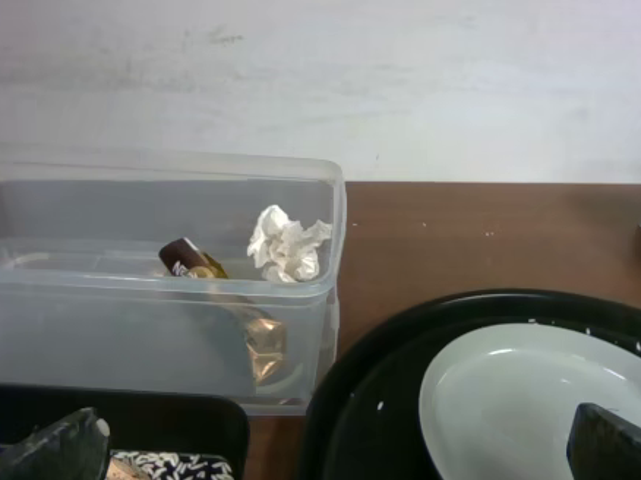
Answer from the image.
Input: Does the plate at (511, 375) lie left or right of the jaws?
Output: right
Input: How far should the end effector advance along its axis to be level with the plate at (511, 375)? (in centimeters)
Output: 20.1 cm
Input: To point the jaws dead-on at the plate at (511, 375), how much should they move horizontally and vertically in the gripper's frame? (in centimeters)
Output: 12.2 cm right, 15.0 cm down
